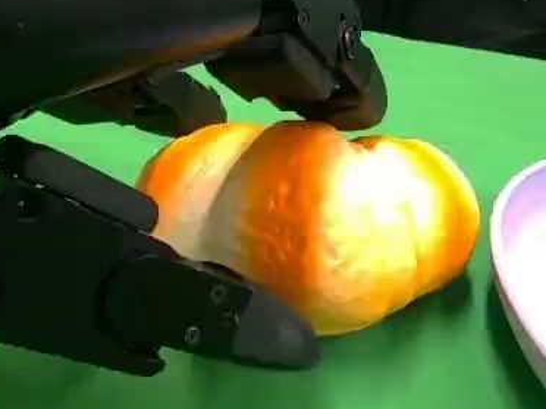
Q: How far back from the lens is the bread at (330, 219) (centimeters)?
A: 12.9 cm
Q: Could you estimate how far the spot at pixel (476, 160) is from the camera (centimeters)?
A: 26.6 cm
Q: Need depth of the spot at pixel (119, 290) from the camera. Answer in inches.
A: 3.6 in
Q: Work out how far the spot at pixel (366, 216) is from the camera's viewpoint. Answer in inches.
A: 5.3 in
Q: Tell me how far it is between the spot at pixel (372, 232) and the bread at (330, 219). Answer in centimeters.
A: 1.2 cm
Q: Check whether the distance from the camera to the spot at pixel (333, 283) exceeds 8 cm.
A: yes
